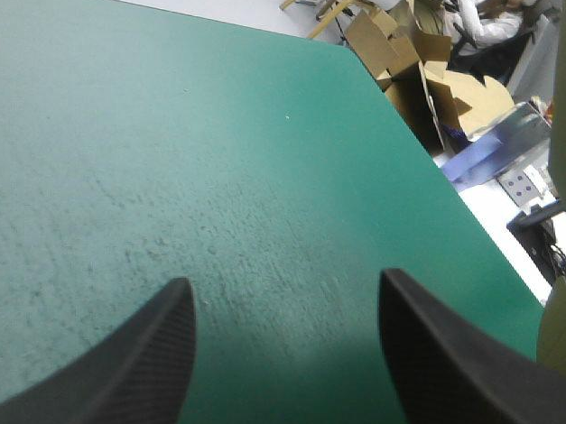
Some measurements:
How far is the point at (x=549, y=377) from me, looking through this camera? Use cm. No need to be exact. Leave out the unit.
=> 7
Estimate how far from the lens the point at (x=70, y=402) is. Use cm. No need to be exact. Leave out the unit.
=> 7
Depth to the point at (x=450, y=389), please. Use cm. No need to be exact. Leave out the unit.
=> 8
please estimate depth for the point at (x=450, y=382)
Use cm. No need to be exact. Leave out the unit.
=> 8
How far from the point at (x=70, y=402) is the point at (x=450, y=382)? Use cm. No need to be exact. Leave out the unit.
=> 6
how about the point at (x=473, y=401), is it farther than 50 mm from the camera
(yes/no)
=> Yes
